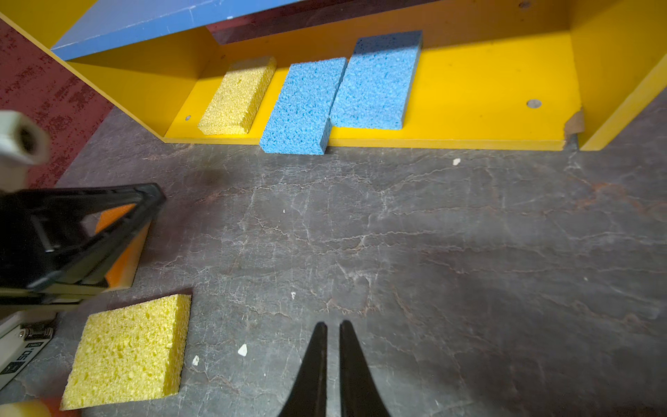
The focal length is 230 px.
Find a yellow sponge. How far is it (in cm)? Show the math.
Position in the image: (228, 117)
Endpoints: (220, 134), (261, 57)
Span in the image = sqrt((261 - 220)^2 + (134 - 57)^2) = 87 px
Actual span ≈ 12.2 cm
Distance from the camera = focal length * actual span / span in the image = 230 * 12.2 / 87 = 32.3 cm
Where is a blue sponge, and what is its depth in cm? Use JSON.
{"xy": [373, 91], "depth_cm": 23.9}
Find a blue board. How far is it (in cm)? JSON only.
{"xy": [116, 23], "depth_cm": 20.4}
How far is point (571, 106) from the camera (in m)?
0.18
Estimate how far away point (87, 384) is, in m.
0.21
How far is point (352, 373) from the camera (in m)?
0.07
